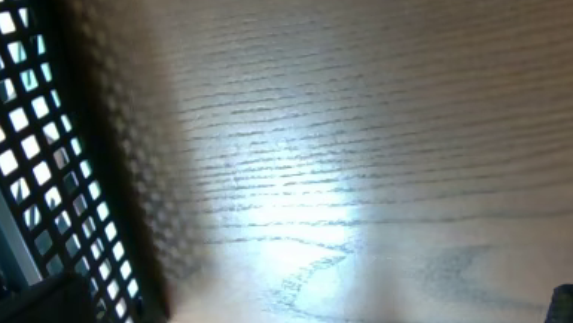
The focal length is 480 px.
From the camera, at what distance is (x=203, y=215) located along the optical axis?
271 mm

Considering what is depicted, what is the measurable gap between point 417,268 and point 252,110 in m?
0.12

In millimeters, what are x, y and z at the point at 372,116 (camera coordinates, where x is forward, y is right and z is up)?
(229, 42, 22)

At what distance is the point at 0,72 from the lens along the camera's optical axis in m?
0.19

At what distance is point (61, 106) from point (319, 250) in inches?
5.87

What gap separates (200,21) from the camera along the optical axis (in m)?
0.22

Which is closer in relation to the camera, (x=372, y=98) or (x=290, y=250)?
(x=372, y=98)

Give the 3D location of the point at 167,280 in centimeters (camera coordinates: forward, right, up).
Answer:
(29.7, -7.1, -7.1)

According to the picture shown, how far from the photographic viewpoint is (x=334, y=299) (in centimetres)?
28.1

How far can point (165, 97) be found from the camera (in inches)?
9.63

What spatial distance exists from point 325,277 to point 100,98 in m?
0.15

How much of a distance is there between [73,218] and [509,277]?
0.727 ft

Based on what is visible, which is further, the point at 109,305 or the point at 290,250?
the point at 290,250

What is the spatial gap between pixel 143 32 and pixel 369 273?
17.2 centimetres

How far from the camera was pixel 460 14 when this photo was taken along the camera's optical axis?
20.2cm

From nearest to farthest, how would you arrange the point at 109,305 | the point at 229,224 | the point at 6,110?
the point at 6,110 → the point at 109,305 → the point at 229,224

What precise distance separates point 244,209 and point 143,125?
69 mm

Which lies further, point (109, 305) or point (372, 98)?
point (109, 305)

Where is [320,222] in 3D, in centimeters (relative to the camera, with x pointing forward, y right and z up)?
(26.0, 1.9, -3.2)

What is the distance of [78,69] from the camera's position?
24.6 cm

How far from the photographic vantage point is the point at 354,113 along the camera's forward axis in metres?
0.23

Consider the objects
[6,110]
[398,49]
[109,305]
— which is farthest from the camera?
[109,305]

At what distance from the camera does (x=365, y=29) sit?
0.21 metres
